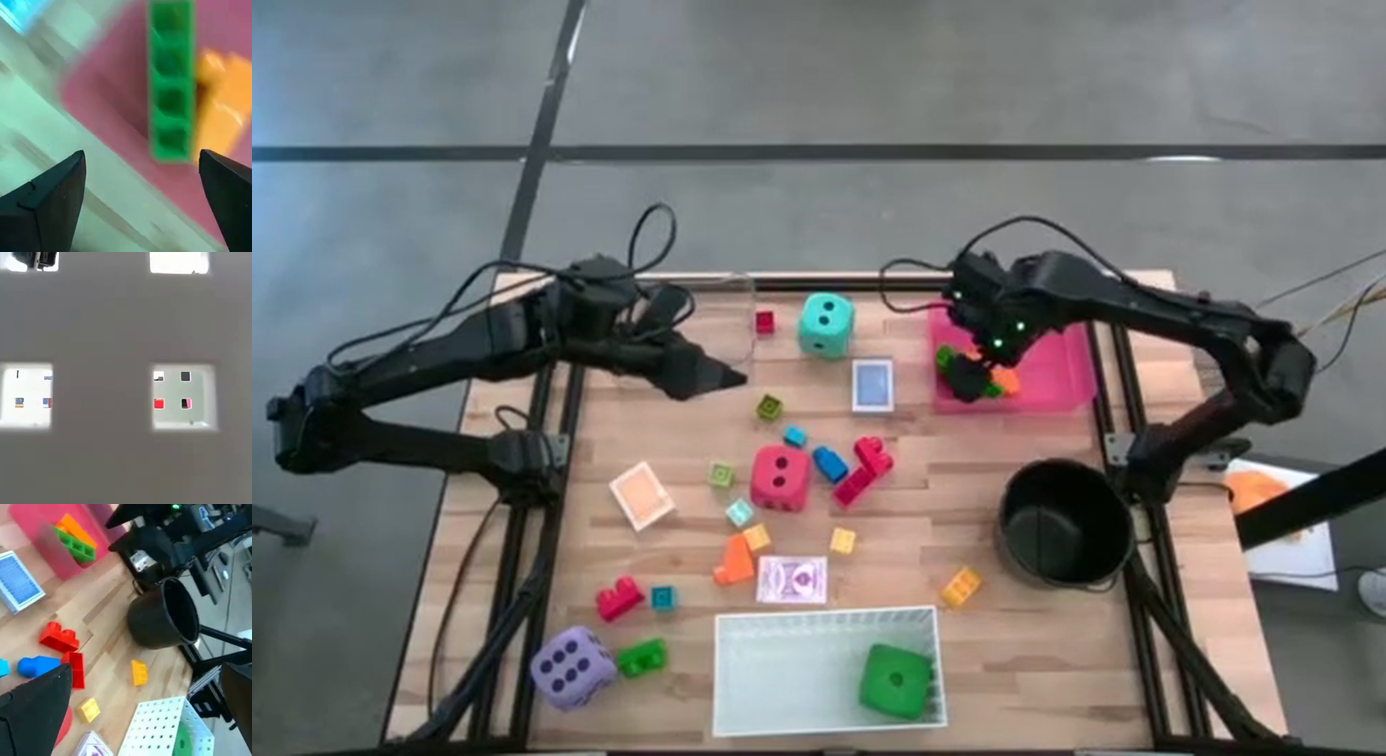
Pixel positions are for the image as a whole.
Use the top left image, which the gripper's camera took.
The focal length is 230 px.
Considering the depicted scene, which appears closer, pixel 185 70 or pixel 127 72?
pixel 185 70

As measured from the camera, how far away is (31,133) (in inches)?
9.21

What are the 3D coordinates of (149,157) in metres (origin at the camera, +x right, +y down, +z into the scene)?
(0.025, 0.033, 0.235)

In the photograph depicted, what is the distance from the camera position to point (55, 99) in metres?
0.22

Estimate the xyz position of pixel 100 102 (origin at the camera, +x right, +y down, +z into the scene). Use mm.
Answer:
(-25, -24, 222)

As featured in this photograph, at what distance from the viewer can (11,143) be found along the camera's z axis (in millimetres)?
237

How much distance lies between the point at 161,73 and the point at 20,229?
0.15 metres

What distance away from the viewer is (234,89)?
0.581ft

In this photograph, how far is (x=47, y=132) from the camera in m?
0.23

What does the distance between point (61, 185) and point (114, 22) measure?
0.564ft

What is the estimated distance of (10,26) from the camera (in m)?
0.21

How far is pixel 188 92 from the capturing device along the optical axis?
0.17 meters

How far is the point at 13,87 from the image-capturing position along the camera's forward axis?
0.731 feet

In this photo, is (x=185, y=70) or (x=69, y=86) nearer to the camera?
(x=185, y=70)

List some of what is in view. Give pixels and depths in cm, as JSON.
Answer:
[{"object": "green block", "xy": [170, 91], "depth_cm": 17.7}]

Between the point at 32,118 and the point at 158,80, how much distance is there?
0.13m

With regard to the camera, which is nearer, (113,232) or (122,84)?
(122,84)

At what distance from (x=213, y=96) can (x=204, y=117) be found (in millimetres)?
18
